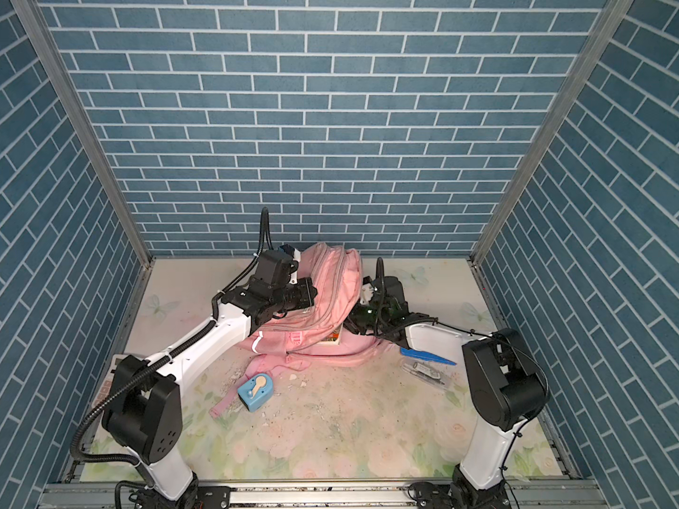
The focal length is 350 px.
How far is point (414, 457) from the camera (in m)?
0.820
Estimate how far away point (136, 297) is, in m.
1.174
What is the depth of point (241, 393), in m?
0.850
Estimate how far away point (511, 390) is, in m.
0.509
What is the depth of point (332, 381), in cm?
94.2
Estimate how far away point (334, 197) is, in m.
1.081
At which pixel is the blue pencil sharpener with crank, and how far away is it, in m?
(257, 390), 0.847 m
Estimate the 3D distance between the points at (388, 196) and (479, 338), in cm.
63.1
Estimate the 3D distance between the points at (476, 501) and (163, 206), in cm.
110.2
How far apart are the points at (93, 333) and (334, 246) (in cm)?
70.5
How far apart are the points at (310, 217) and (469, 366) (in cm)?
73.2
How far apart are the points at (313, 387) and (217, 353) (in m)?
0.438
